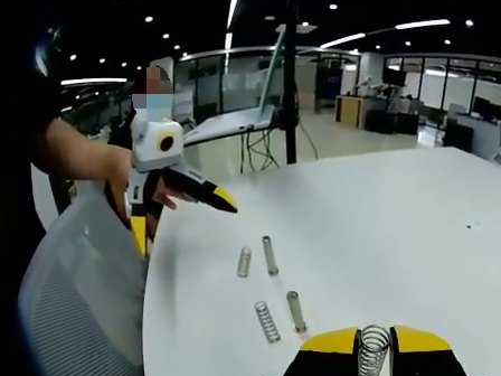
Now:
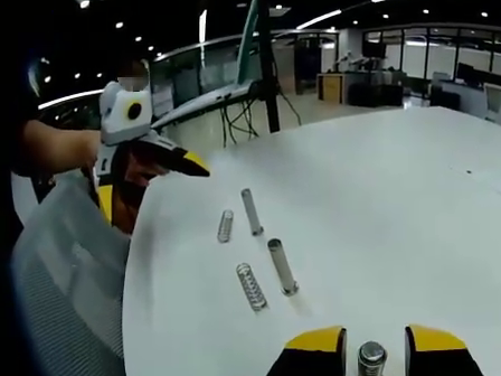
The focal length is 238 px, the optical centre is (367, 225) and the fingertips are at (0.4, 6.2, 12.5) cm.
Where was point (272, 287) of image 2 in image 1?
[285, 324]
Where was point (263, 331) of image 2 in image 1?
[274, 360]
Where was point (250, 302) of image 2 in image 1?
[266, 335]
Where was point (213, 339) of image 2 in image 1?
[231, 361]
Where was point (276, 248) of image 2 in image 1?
[293, 299]
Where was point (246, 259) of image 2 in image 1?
[263, 296]
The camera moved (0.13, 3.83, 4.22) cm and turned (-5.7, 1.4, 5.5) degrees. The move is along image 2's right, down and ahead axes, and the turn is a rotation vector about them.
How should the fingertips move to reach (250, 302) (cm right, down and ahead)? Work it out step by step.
Match in image 1: (266, 335)
Lens distortion: large, but it has little effect on this depth
With the camera's turn undone = (266, 335) rotated by (5.7, -1.4, -5.5) degrees = (273, 317)
Disparity in x = 273 - 250 = 23 px
Pixels from centre = 273 - 367 = -94 px
Depth = (focal length · move right - pixels from centre · move ahead) / disparity = (238 · 0.13 - (-94) · 4.22) / 23 = (30.94 - (-396.68)) / 23 = 427.62 / 23 = 18.6 cm
Right of the camera ≈ -10.3 cm
Down from the camera ≈ 6.8 cm
From the fingertips = (right, down, depth) - fingertips = (-10.3, 6.8, 18.6) - (0.4, 6.2, 12.5) = (-10.7, 0.6, 6.1) cm
Between the fingers? no
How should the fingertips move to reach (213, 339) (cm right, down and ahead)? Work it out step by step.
Match in image 1: (231, 361)
Lens distortion: too large to triangulate
Depth by eye ≈ 15.6 cm
Right of the camera ≈ -13.3 cm
Down from the camera ≈ 9.9 cm
From the fingertips = (right, down, depth) - fingertips = (-13.3, 9.9, 15.6) - (0.4, 6.2, 12.5) = (-13.7, 3.7, 3.1) cm
Between the fingers? no
